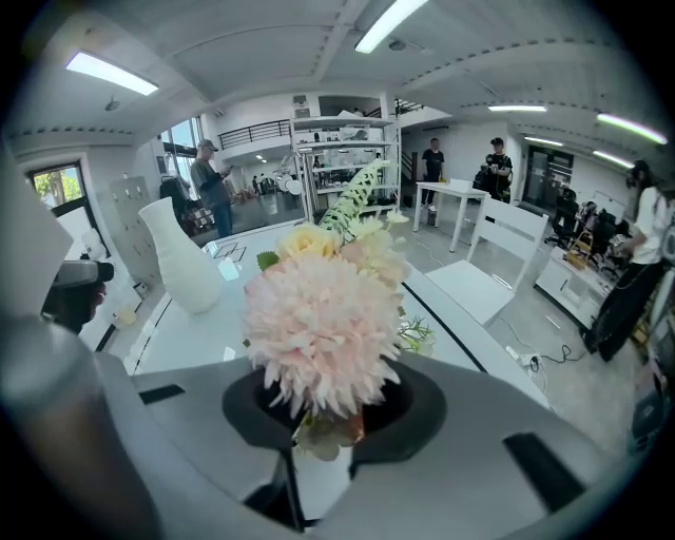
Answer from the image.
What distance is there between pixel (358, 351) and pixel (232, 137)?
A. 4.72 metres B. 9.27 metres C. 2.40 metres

B

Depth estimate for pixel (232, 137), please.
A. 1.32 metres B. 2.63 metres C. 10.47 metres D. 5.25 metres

D

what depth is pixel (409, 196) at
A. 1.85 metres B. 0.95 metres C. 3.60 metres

C

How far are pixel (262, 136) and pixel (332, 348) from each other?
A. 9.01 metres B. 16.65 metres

A

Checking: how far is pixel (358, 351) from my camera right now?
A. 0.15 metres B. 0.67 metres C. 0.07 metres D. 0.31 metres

C

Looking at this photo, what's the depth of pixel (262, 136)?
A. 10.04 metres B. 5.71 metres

B

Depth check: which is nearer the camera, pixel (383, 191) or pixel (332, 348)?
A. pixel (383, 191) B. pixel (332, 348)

B

